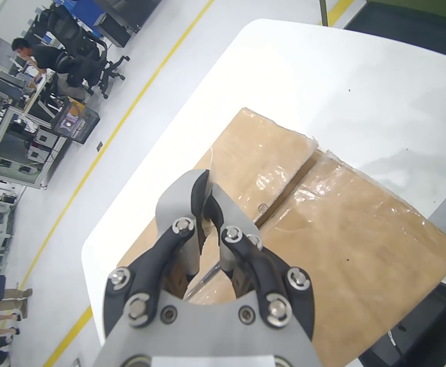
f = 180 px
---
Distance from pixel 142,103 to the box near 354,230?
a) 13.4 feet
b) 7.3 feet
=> b) 7.3 feet
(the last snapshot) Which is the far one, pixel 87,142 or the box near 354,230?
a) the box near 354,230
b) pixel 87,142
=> b) pixel 87,142
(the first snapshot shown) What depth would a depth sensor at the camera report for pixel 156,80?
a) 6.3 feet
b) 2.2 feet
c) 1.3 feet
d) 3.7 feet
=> a) 6.3 feet
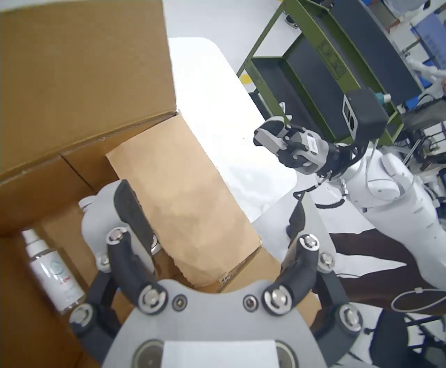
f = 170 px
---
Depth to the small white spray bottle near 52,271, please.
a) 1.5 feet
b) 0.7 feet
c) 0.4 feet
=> b) 0.7 feet
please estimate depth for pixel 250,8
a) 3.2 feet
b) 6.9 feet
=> b) 6.9 feet
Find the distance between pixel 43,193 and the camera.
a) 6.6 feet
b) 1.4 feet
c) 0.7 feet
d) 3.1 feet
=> c) 0.7 feet
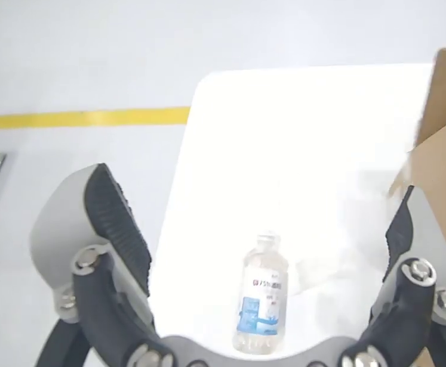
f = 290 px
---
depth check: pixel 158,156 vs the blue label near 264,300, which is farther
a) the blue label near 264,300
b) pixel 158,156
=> b) pixel 158,156
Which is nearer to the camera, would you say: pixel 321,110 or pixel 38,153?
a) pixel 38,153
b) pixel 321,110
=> b) pixel 321,110
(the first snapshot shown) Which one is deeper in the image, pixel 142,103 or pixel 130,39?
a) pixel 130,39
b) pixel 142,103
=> a) pixel 130,39
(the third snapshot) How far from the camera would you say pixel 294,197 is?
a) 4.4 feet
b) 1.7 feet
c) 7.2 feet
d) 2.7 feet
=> b) 1.7 feet
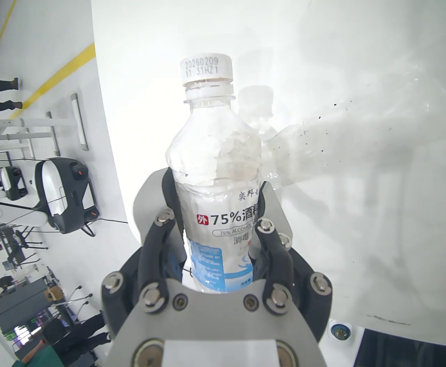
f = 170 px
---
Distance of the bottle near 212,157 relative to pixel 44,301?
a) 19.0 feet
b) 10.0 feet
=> a) 19.0 feet
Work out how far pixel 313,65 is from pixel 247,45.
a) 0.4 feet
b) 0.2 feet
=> b) 0.2 feet
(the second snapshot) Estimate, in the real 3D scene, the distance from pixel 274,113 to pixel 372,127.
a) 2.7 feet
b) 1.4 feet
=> a) 2.7 feet
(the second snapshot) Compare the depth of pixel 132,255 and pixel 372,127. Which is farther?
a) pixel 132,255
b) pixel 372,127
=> b) pixel 372,127
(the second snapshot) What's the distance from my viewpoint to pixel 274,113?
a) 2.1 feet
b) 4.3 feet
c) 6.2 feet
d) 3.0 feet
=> d) 3.0 feet
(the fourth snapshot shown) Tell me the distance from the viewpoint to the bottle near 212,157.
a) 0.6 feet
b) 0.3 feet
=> b) 0.3 feet
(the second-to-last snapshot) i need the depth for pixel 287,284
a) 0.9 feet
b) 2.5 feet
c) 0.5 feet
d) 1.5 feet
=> d) 1.5 feet
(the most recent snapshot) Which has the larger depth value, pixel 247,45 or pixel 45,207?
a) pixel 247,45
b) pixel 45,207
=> b) pixel 45,207
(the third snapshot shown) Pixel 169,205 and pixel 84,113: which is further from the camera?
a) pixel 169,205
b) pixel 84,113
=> b) pixel 84,113
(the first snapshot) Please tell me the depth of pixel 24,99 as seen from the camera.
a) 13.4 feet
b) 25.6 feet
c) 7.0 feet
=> c) 7.0 feet
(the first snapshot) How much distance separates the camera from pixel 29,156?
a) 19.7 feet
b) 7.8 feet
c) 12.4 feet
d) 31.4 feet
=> b) 7.8 feet
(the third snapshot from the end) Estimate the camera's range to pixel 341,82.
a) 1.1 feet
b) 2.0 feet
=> b) 2.0 feet
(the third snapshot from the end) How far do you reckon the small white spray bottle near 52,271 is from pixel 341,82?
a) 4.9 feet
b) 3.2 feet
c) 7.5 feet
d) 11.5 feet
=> b) 3.2 feet
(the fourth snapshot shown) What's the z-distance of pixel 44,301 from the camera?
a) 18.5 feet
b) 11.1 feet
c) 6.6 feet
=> b) 11.1 feet
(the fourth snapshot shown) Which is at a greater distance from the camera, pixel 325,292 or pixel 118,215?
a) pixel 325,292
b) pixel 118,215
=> b) pixel 118,215
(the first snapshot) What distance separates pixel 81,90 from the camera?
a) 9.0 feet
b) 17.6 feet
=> a) 9.0 feet
